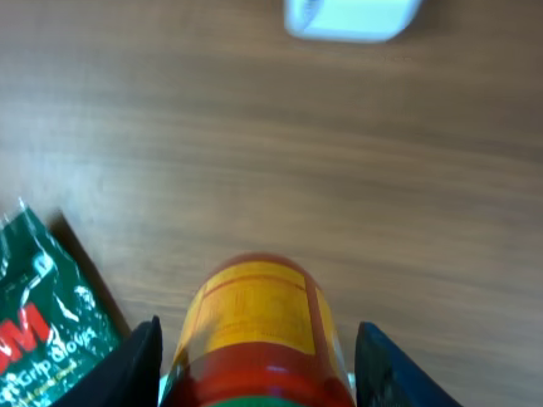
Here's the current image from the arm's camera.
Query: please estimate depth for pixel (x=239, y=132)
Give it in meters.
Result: 0.330 m
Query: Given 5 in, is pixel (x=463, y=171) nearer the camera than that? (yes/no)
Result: no
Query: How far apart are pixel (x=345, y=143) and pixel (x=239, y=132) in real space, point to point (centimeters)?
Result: 8.5 cm
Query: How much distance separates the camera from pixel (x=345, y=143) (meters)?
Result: 0.327 m
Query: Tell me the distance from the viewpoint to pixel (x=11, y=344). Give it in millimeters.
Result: 296 mm
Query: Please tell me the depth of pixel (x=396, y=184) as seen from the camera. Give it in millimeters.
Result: 322 mm
